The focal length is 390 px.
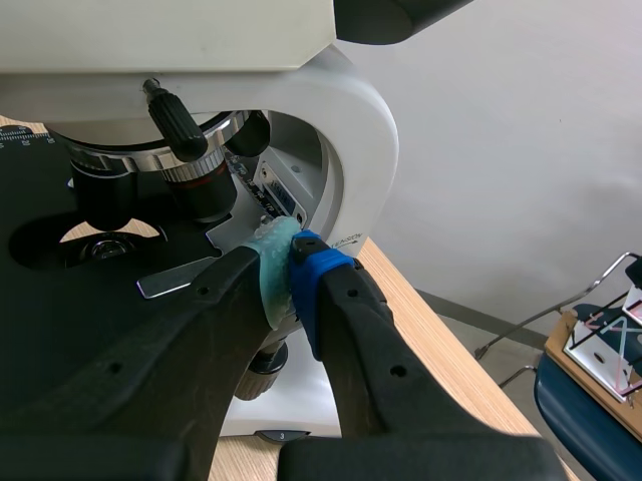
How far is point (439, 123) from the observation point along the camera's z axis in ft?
3.129

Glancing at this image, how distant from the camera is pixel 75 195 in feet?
0.509

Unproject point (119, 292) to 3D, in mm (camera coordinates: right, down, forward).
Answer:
(-80, 21, 151)

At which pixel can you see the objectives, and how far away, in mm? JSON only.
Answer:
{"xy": [196, 184], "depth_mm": 167}

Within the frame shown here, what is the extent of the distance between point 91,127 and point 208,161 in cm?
4.8

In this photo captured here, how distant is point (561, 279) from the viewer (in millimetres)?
1318

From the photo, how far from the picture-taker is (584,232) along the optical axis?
3.938ft

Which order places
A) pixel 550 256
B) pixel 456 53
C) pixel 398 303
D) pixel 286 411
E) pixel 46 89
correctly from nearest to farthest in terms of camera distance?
pixel 46 89, pixel 286 411, pixel 398 303, pixel 456 53, pixel 550 256

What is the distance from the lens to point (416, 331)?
43.5cm

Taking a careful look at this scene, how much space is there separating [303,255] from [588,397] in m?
1.110

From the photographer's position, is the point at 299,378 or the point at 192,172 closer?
the point at 192,172

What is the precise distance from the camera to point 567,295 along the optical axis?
1366 mm

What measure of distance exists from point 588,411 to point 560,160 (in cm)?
63.1

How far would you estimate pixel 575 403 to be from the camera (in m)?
0.912

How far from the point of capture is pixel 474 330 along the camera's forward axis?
146.6cm

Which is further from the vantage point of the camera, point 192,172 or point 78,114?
point 192,172

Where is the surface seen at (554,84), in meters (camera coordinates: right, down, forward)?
(0.527, -0.358, 0.902)

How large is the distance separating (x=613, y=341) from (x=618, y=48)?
697 mm
